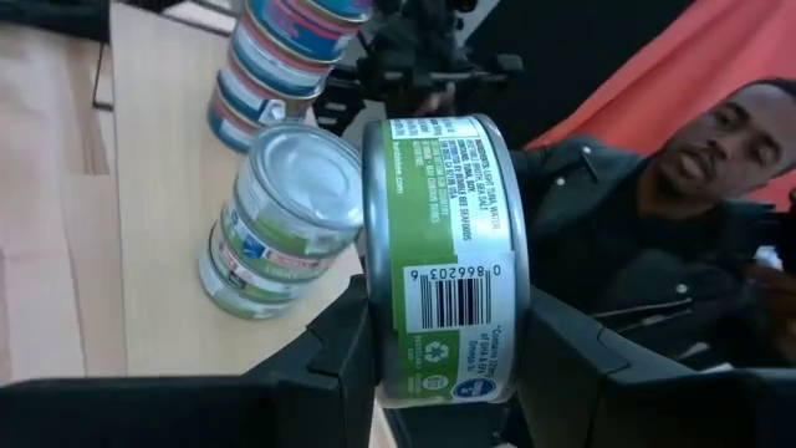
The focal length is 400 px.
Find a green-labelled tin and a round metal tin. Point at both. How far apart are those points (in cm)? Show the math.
Green-labelled tin: at (280, 266), depth ≈ 25.3 cm
Round metal tin: at (291, 74), depth ≈ 32.1 cm
Gap across the image ≈ 14.8 cm
Depth gap = 32.1 - 25.3 = 6.8 cm
Distance = √(gap across the image² + depth gap²) = √(14.8² + 6.8²) = 16.3 cm
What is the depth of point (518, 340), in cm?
8.6
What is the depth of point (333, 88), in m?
0.741
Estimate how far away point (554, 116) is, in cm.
178.1
